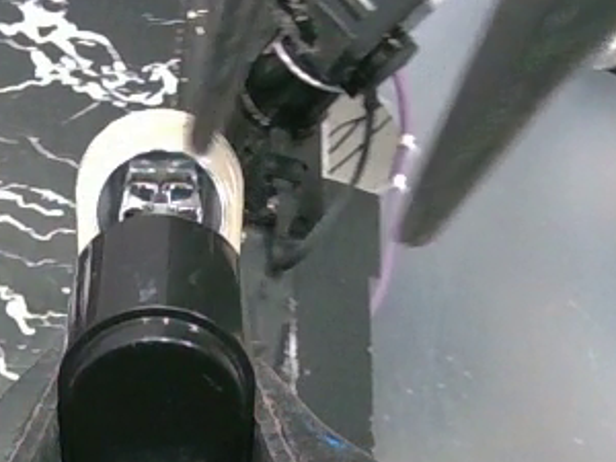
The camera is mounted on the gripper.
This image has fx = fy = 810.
Query: Find the depth of pixel (x=598, y=97). Answer in a sentence.
Result: From the look of it, pixel (x=598, y=97) is 74.6 cm from the camera.
Query: camera to pixel (x=331, y=37) distance pls
Answer in a sentence.
Result: In camera coordinates, pixel (x=331, y=37) has a depth of 45.1 cm.
Query: Of pixel (x=514, y=274) and pixel (x=530, y=27), which one is farther from the camera? Answer in a sentence.
Result: Checking pixel (x=530, y=27) against pixel (x=514, y=274), the farther from the camera turns out to be pixel (x=514, y=274).
Query: camera to pixel (x=29, y=233) distance pls
Answer in a sentence.
Result: Pixel (x=29, y=233) is at a depth of 43.2 cm.
Query: Estimate the true distance between pixel (x=530, y=27) and pixel (x=598, y=97). Answer in a sentence.
Result: In the real scene, pixel (x=530, y=27) and pixel (x=598, y=97) are separated by 64.7 cm, point to point.
Query: Depth reading at pixel (x=405, y=292)? Answer in a sentence.
Result: Seen from the camera, pixel (x=405, y=292) lies at a depth of 54.8 cm.
Query: depth of pixel (x=259, y=257)
Answer in a sentence.
Result: The estimated depth of pixel (x=259, y=257) from the camera is 50.1 cm.
